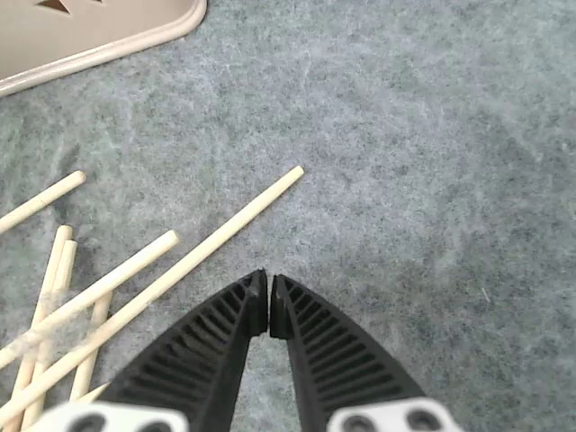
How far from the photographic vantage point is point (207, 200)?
0.573ft

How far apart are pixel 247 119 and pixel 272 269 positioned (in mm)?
71

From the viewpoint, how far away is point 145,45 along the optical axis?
20.7 cm

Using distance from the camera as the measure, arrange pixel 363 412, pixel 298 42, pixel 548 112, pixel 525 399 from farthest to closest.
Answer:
1. pixel 298 42
2. pixel 548 112
3. pixel 525 399
4. pixel 363 412

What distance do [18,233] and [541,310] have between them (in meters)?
0.215

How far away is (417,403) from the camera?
7.7 cm

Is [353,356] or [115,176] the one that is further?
[115,176]

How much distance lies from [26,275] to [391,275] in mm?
153

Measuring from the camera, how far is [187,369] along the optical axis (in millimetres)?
87

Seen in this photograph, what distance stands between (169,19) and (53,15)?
5.2 centimetres

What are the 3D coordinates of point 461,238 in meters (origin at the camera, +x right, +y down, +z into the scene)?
(0.062, 0.008, 0.153)

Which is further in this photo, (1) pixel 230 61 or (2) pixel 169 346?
(1) pixel 230 61

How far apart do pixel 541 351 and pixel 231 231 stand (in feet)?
0.391

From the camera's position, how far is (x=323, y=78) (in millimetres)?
187

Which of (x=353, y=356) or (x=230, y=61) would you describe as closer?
(x=353, y=356)

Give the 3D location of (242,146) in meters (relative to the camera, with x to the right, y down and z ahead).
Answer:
(-0.024, -0.031, 0.181)

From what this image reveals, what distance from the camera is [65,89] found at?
0.208 meters

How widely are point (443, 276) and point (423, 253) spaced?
0.036 feet

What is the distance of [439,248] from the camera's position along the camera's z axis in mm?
153

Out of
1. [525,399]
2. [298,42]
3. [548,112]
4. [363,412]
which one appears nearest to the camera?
[363,412]

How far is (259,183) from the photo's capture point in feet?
0.570

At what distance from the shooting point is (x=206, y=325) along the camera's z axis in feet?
0.335

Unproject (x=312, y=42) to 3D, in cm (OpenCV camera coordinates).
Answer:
(0.8, -8.3, 19.5)
